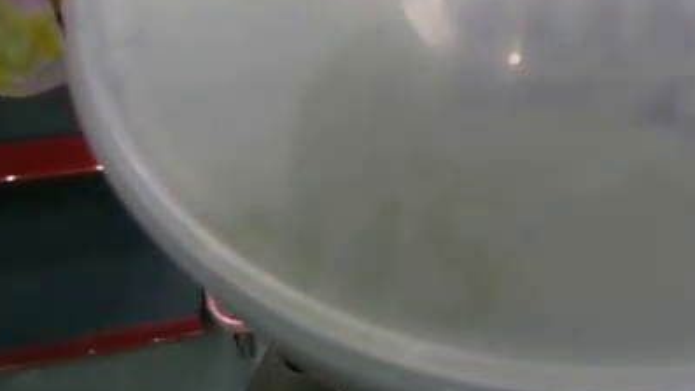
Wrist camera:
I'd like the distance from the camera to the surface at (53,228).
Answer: About 0.988 m.
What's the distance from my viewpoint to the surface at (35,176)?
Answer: About 0.625 m.
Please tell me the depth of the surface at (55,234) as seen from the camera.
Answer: About 0.983 m.
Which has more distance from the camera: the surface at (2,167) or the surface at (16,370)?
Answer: The surface at (16,370).
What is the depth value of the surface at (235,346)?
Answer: About 1.024 m.
